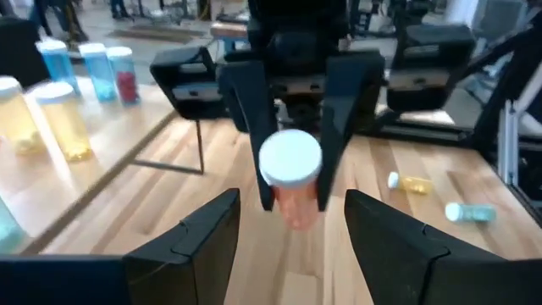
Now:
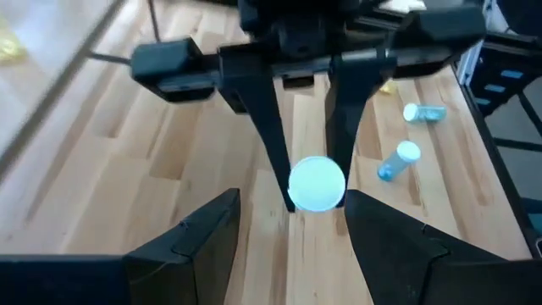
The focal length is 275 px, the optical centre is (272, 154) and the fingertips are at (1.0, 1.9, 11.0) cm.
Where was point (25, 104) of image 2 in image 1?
[79, 192]
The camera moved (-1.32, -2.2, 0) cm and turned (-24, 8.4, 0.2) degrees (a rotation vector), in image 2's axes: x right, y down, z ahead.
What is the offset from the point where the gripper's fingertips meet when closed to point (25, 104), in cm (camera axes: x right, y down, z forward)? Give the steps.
Same point in image 1: (79, 192)
Lens distortion: small
Without the rotation = (79, 192) rotated by (24, -8.4, -0.2) degrees = (3, 72)
Parallax in y = 72 - 104 = -32 px
Pixels from centre = 72 - 154 = -82 px
Depth = (focal length * move down - pixels from centre * move ahead) / parallax = (275 * (-2.2) - (-82) * 0) / (-32) = (-605 - 0) / (-32) = -605 / (-32) = 18.9 cm
Right of the camera: about -17.2 cm
Down from the camera: about -3.5 cm
From the fingertips = (right, down, depth) - fingertips = (-17.2, -3.5, 18.9) - (1.0, 1.9, 11.0) = (-18.2, -5.4, 7.9) cm
Would the fingertips close on that exact spot? no
